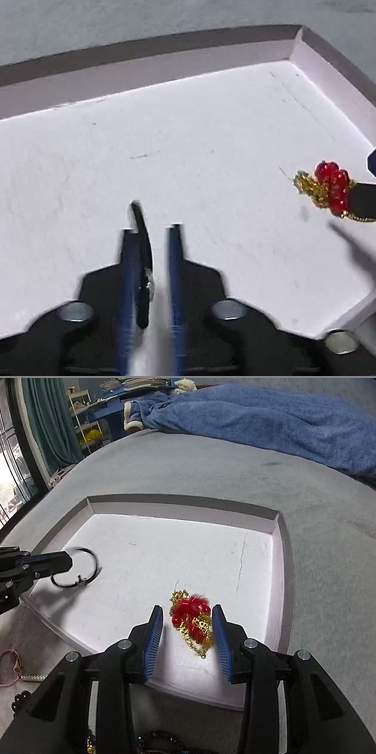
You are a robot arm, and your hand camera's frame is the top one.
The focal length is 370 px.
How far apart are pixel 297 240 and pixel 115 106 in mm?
133

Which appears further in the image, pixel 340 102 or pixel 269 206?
pixel 340 102

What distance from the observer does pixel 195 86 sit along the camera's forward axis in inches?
9.62

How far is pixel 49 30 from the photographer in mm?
269

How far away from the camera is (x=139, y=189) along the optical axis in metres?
0.188

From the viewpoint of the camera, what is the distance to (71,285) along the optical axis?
0.150m

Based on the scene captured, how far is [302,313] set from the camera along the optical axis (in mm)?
163

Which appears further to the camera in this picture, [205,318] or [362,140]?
[362,140]

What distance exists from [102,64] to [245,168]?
0.105 meters

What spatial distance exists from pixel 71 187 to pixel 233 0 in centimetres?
29.9

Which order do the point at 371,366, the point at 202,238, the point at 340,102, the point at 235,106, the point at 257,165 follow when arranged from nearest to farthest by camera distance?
the point at 371,366 < the point at 202,238 < the point at 257,165 < the point at 235,106 < the point at 340,102

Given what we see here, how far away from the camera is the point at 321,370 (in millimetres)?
68

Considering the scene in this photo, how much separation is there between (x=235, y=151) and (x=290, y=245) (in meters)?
0.066

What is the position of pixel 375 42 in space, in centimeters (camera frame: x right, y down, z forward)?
(23.6, -17.1, 38.5)

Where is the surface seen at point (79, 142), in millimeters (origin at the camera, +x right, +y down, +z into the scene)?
(-61, -25, 198)

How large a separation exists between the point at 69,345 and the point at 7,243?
101 millimetres

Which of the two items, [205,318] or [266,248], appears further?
[266,248]

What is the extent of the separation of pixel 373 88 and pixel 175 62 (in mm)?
146

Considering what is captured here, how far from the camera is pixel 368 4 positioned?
476 millimetres

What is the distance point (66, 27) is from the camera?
0.901 ft

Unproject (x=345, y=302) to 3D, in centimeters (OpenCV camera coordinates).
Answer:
(8.1, 5.9, 17.0)

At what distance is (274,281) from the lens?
17.1cm

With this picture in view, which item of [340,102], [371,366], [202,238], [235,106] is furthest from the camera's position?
[340,102]
